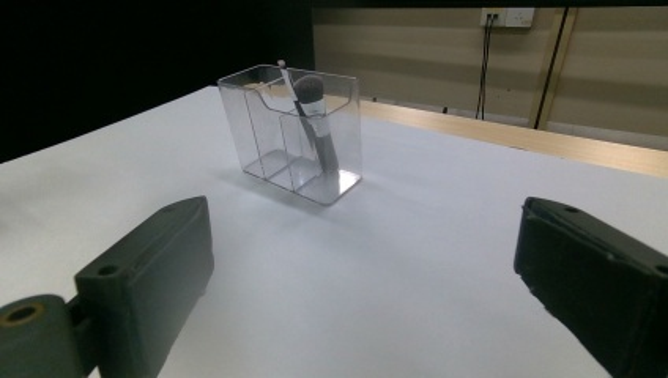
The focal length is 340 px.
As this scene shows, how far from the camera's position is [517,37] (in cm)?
122.1

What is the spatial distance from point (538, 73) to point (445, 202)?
4.031 feet

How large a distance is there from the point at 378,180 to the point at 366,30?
1.374 m

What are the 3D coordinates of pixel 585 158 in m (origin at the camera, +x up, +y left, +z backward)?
(0.033, -0.276, -0.372)

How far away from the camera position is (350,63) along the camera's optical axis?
164.9 cm

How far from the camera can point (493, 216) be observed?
279mm

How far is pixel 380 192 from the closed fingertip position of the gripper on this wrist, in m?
0.212

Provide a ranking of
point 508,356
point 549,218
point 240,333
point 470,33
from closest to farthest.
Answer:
1. point 549,218
2. point 508,356
3. point 240,333
4. point 470,33

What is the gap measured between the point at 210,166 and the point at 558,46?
1.283 metres

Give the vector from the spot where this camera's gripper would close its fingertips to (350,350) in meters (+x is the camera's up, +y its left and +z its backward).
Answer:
(-0.088, -0.001, -0.085)

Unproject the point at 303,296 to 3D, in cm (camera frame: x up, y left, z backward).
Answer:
(-7.4, 2.1, -23.2)

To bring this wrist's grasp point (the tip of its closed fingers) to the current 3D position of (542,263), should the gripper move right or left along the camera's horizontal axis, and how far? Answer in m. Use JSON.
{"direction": "right", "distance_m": 0.042}

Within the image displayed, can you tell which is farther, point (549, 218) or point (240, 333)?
point (240, 333)

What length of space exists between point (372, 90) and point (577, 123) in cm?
85.5

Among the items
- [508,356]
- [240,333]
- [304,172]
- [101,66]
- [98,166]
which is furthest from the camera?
[101,66]

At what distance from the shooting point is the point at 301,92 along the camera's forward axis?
9.43 inches

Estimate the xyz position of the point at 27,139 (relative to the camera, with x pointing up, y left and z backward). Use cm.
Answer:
(9.9, 62.3, -69.1)

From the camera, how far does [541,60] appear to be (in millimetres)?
1220

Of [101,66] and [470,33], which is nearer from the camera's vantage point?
[101,66]

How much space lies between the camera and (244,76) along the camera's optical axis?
1.122ft

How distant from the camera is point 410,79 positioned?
1.528 meters

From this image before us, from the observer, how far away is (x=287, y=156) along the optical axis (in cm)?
30.6

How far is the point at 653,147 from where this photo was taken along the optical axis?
45.07 inches

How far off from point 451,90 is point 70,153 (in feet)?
4.478

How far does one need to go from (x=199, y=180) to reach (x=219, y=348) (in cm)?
20.9

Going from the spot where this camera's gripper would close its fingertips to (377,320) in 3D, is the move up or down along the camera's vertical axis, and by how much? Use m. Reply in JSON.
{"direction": "down", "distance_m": 0.076}

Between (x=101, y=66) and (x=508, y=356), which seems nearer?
(x=508, y=356)
